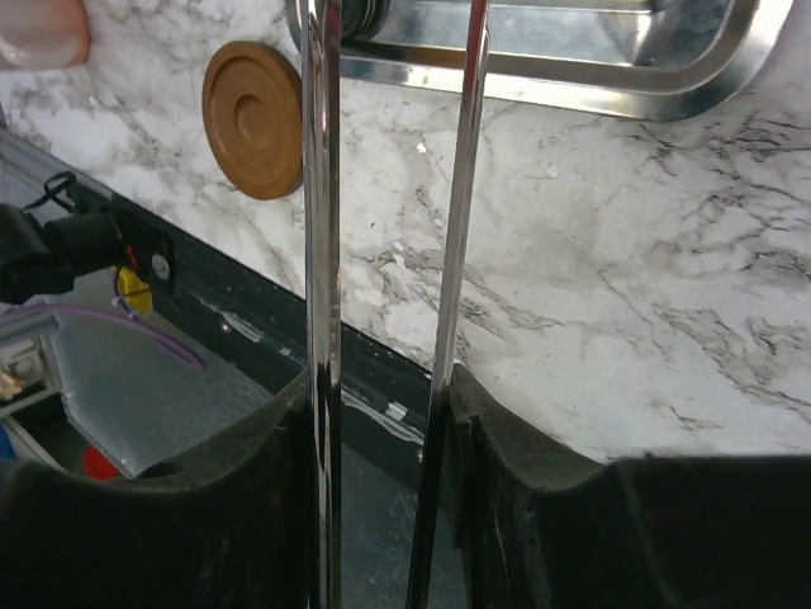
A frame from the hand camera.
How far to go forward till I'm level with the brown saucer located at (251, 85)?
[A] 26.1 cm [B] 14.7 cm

[A] 26.1 cm

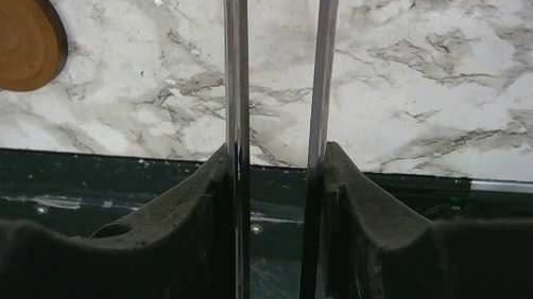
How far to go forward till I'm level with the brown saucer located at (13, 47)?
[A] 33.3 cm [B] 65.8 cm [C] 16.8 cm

[C] 16.8 cm

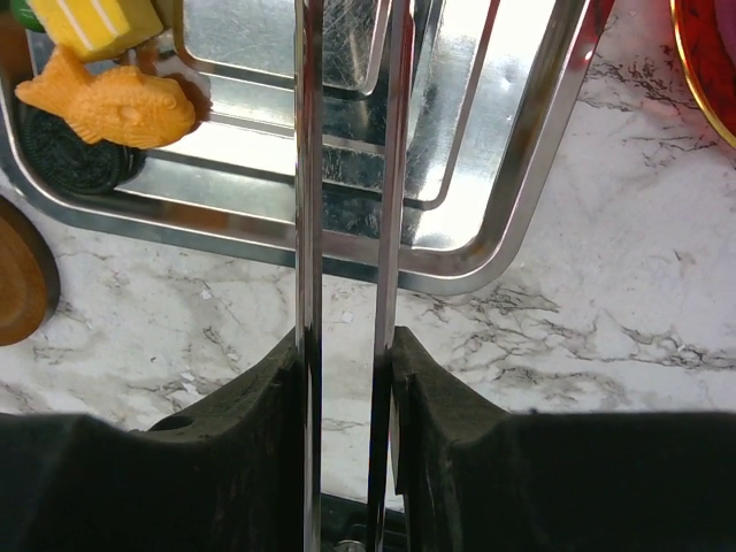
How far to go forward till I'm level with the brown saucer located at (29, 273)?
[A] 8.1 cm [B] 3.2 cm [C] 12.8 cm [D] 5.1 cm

[A] 8.1 cm

